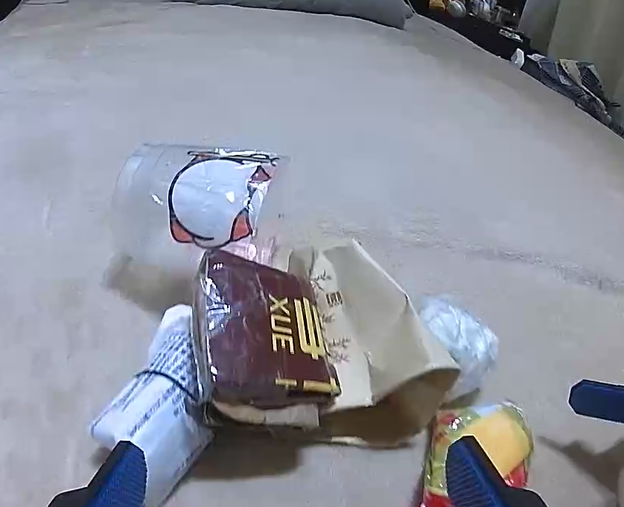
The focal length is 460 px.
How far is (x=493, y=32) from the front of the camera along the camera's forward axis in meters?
1.70

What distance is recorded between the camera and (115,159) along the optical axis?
12.54 inches

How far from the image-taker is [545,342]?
0.880ft

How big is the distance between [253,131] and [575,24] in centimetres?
189.7

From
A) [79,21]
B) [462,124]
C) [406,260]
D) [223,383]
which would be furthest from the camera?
[79,21]

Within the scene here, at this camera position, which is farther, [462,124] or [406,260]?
[462,124]

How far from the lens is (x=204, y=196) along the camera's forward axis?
0.19m

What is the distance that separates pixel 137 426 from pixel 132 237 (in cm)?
9.3

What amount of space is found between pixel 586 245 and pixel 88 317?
414 mm

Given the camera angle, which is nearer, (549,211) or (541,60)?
(549,211)

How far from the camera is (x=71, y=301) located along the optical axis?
0.21 m

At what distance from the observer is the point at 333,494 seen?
0.17 meters

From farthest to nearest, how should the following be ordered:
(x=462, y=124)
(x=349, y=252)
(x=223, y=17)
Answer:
(x=223, y=17) > (x=462, y=124) > (x=349, y=252)

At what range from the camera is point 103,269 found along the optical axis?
0.23 m

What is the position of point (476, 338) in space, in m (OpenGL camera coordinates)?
(0.076, -0.037, -0.198)

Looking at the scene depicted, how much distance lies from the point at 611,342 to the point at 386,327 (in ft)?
0.72

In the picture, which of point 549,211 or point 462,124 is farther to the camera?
point 462,124

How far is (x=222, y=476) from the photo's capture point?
16.3 cm

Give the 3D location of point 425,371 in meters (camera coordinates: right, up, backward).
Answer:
(0.043, -0.043, -0.166)

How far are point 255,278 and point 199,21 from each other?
0.81 m

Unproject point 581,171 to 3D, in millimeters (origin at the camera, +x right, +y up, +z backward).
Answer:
(377, 130, -566)

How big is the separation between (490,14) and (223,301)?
2131mm

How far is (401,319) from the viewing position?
18.7 centimetres
